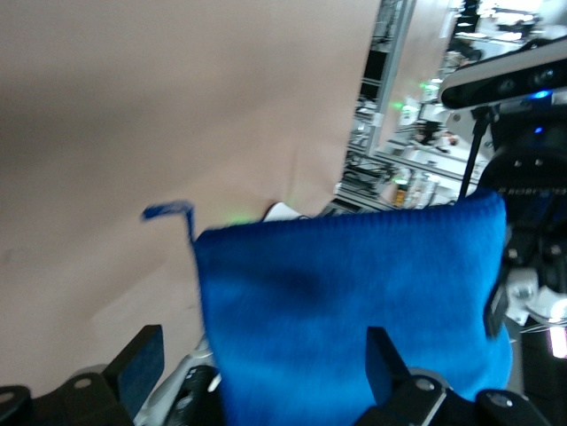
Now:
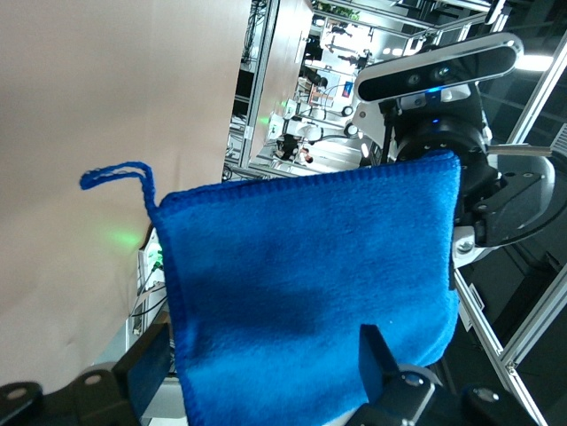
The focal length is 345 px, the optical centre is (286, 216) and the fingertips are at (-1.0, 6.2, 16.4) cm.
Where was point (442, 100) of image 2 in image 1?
[554, 103]
